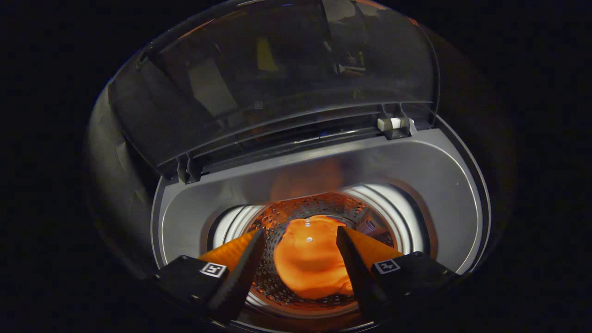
the surface at column 425, row 135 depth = 101 millimetres.
the surface at column 416, row 223 compared to the surface at column 231, row 101, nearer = The surface at column 231, row 101.
the surface at column 322, row 156 range from camera = 114 millimetres.
camera range to the surface at column 230, row 98 = 93 millimetres.
the surface at column 417, row 168 range from camera = 117 millimetres.
sensor-to-surface at column 202, row 181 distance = 126 millimetres.
the surface at column 417, row 168 ↔ the surface at column 202, row 181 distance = 210 millimetres.
